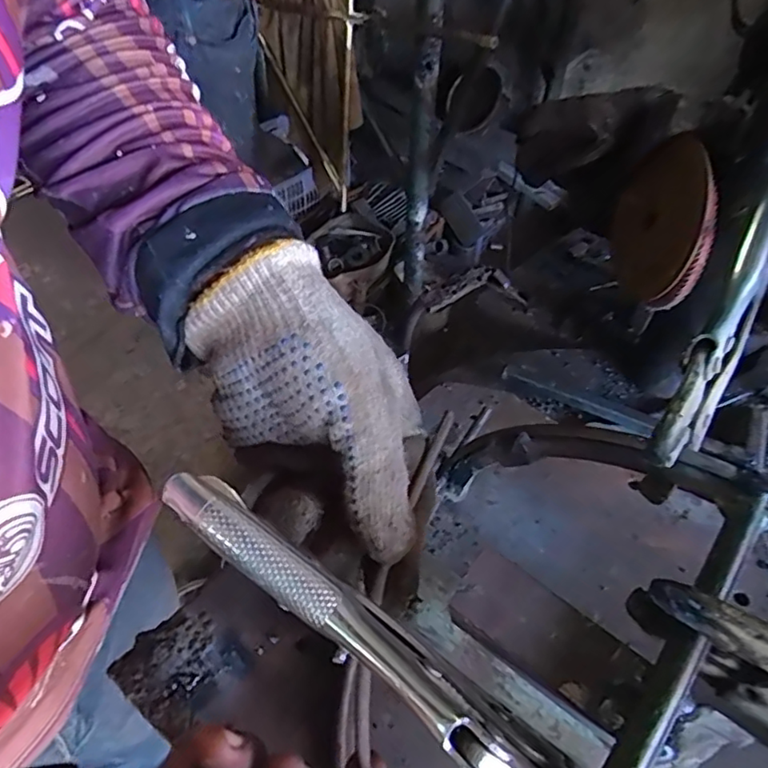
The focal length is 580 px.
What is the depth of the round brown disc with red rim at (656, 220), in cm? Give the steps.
Edges: (694, 133), (637, 303)
Physical span ~ 12.0 cm
Apparent span = sqrt((694 - 637)**2 + (303 - 133)**2) = 179 px
Depth = focal length * physical span / apparent span = 580 * 12.0 / 179 = 38.9 cm
